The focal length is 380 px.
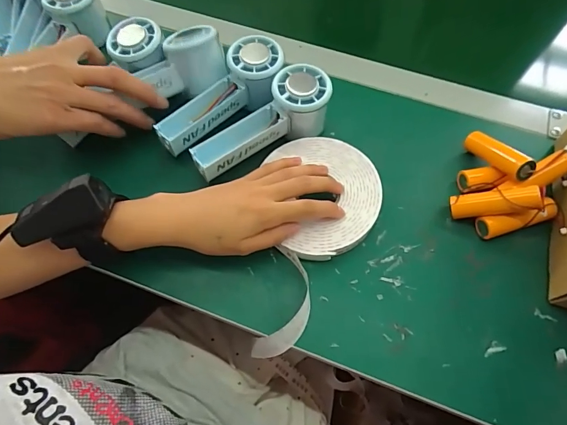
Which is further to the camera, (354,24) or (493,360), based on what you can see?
(354,24)

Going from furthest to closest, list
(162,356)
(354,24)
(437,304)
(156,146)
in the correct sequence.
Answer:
(354,24), (162,356), (156,146), (437,304)

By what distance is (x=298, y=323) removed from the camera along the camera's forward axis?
1.050 ft

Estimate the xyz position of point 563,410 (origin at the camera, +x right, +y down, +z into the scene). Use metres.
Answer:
(0.217, 0.153, 0.296)

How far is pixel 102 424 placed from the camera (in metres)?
0.251

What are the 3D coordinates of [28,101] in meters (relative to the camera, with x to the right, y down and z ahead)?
(-0.212, -0.092, 0.318)

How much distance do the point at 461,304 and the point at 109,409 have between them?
29.2 centimetres

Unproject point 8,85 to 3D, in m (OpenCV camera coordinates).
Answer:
(-0.225, -0.104, 0.312)

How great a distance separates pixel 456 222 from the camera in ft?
1.210

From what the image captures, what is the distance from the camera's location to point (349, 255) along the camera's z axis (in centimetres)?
35.9

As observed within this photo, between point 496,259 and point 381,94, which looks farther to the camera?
point 381,94

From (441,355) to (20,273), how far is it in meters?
0.356

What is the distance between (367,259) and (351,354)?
0.087 m

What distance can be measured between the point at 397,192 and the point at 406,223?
36 millimetres

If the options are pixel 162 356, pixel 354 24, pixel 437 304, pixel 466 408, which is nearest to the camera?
pixel 466 408

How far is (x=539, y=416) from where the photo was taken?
297 millimetres

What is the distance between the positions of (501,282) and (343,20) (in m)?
0.855

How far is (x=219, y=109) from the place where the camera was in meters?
0.387

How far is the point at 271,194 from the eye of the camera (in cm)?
33.1

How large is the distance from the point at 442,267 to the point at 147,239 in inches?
10.38

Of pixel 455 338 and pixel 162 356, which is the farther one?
pixel 162 356

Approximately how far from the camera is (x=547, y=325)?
331 millimetres

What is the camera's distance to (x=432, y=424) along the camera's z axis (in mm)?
854
